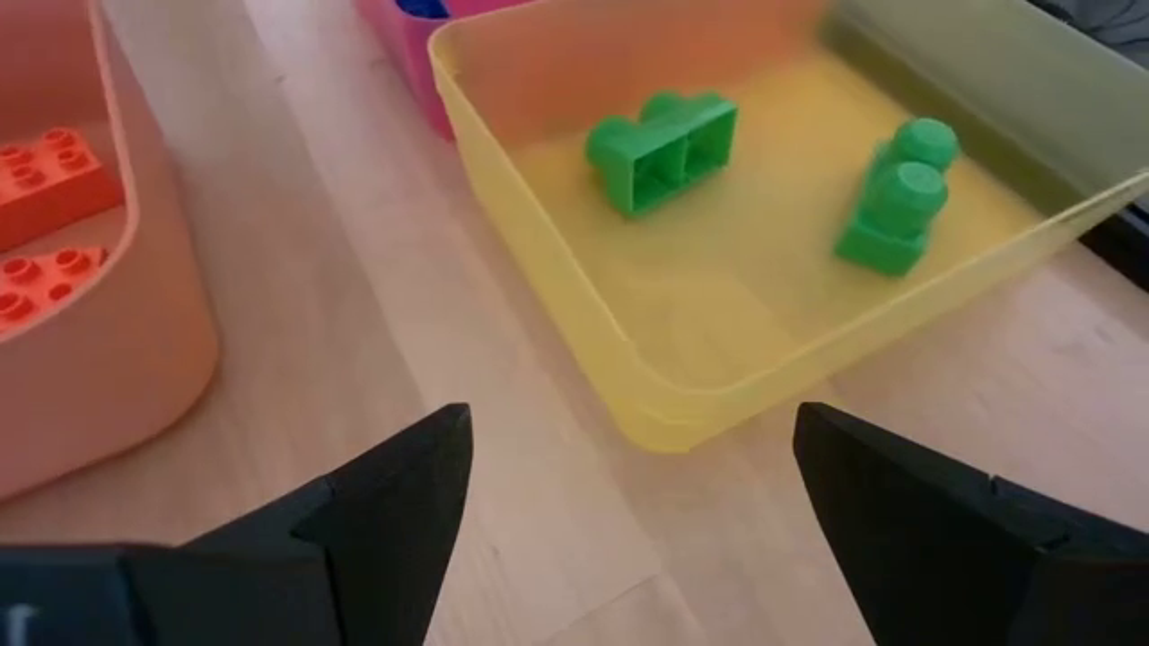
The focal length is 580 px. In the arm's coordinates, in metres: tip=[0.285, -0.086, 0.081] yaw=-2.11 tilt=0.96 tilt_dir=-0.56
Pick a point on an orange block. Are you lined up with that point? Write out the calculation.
Orange block: at (58, 185)
Going straight down, the gripper lands at: (604, 548)
Error right in the image ≈ -0.219 m
Error up in the image ≈ 0.131 m
Image right, in the arm's axes = (cos(yaw), sin(yaw)) = (cos(-2.11), sin(-2.11)) = (-0.513, -0.858)
Image up, in the arm's axes = (-sin(yaw), cos(yaw)) = (0.858, -0.513)
Move = error right · image right + error up · image up = -0.219 · (-0.513, -0.858) + 0.131 · (0.858, -0.513) = (0.225, 0.121) m
Goal = tip + move = (0.285, -0.086) + (0.225, 0.121) = (0.510, 0.035) m
Distance to move = √(0.225² + 0.121²) = 0.255 m
Lined up (within 0.02 m)? 0.255 ≥ 0.02, so no
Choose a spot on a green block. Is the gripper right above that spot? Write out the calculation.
Green block: at (652, 155)
Going straight down, the gripper lands at: (604, 548)
Error right in the image ≈ 0.025 m
Error up in the image ≈ 0.162 m
Image right, in the arm's axes = (cos(yaw), sin(yaw)) = (cos(-2.11), sin(-2.11)) = (-0.513, -0.858)
Image up, in the arm's axes = (-sin(yaw), cos(yaw)) = (0.858, -0.513)
Move = error right · image right + error up · image up = 0.025 · (-0.513, -0.858) + 0.162 · (0.858, -0.513) = (0.126, -0.105) m
Goal = tip + move = (0.285, -0.086) + (0.126, -0.105) = (0.411, -0.191) m
Distance to move = √(0.126² + (-0.105)²) = 0.164 m
Lined up (within 0.02 m)? 0.164 ≥ 0.02, so no
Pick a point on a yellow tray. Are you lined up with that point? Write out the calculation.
Yellow tray: at (708, 304)
Going straight down, the gripper lands at: (604, 548)
Error right in the image ≈ 0.046 m
Error up in the image ≈ 0.096 m
Image right, in the arm's axes = (cos(yaw), sin(yaw)) = (cos(-2.11), sin(-2.11)) = (-0.513, -0.858)
Image up, in the arm's axes = (-sin(yaw), cos(yaw)) = (0.858, -0.513)
Move = error right · image right + error up · image up = 0.046 · (-0.513, -0.858) + 0.096 · (0.858, -0.513) = (0.059, -0.089) m
Goal = tip + move = (0.285, -0.086) + (0.059, -0.089) = (0.344, -0.175) m
Distance to move = √(0.059² + (-0.089)²) = 0.107 m
Lined up (within 0.02 m)? 0.107 ≥ 0.02, so no
